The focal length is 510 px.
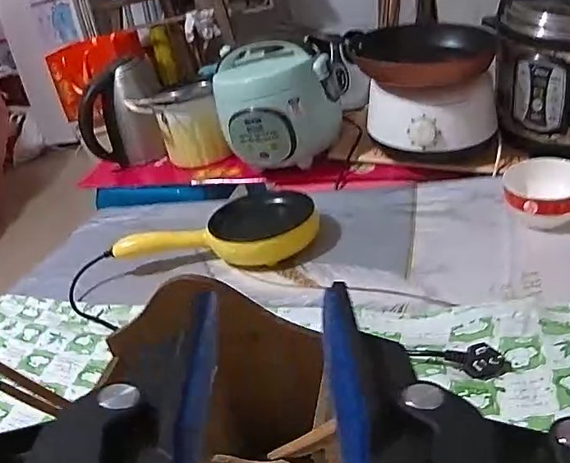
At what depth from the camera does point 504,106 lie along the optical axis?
0.764m

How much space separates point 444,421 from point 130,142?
104.0cm

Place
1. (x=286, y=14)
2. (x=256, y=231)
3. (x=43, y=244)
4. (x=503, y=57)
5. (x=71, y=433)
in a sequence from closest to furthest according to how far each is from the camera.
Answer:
(x=71, y=433) < (x=256, y=231) < (x=503, y=57) < (x=43, y=244) < (x=286, y=14)

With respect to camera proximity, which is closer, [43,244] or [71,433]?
[71,433]

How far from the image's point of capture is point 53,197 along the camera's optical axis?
2094 mm

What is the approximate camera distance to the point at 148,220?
33.69 inches

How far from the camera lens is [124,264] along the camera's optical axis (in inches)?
27.93

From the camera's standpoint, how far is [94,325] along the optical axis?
0.582m

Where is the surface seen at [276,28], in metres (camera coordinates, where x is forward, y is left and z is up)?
(2.030, 0.034, 0.862)

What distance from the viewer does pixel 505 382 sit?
394 millimetres

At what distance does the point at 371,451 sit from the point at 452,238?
23.05 inches

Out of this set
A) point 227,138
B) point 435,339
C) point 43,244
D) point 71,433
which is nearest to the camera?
point 71,433

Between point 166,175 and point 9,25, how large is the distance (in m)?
1.934

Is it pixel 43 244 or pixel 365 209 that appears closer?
pixel 365 209

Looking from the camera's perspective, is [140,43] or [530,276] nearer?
[530,276]

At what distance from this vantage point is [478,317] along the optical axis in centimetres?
46.7

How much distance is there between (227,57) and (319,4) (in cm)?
156.3

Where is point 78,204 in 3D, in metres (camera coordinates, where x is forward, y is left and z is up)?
(1.973, 0.854, 0.097)

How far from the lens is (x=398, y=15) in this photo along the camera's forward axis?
6.868 feet

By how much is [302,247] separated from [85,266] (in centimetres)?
30.5

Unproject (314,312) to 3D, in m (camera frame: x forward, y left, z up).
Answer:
(0.546, -0.032, -0.088)

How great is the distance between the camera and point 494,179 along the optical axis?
0.727m

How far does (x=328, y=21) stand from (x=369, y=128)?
5.284ft
